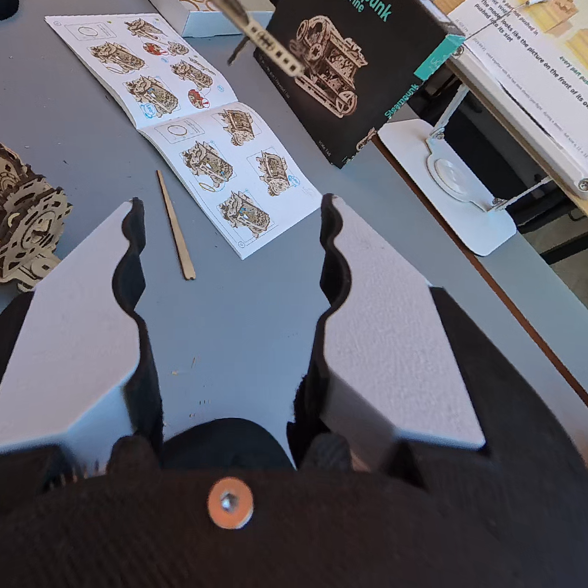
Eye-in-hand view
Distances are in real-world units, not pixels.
Prompt: Judging from the image, how far is the spot at [495, 504] from the spot at [191, 201]?
Response: 29.8 cm.

Prompt: How big is the depth gap between the spot at [310, 140] and the spot at [191, 201]?
Response: 13.5 cm.

Prompt: Let me know the depth of the spot at [387, 352].
Response: 8.2 cm.

Prompt: how far apart the spot at [194, 209] and the spot at [387, 352]
Response: 26.8 cm.

Prompt: distance camera the spot at [194, 209]
Response: 31.5 cm.

Prompt: The spot at [495, 504] vs the spot at [474, 99], which is nearer the lens?
Response: The spot at [495, 504].

